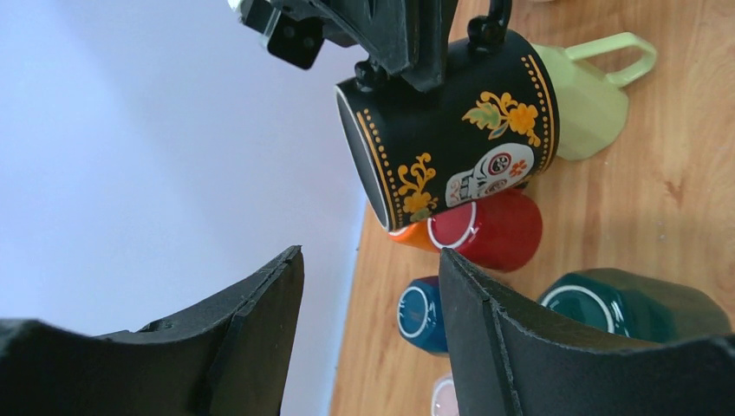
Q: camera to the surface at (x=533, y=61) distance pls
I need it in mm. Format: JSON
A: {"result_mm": 209}
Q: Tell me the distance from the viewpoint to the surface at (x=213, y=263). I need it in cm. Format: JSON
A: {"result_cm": 60.8}
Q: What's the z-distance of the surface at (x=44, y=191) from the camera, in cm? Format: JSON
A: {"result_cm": 50.6}
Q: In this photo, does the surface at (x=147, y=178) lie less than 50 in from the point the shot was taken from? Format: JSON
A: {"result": true}
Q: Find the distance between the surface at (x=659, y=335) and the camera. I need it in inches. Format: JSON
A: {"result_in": 7.9}
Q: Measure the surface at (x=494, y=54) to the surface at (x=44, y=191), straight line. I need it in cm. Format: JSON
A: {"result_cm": 60.0}
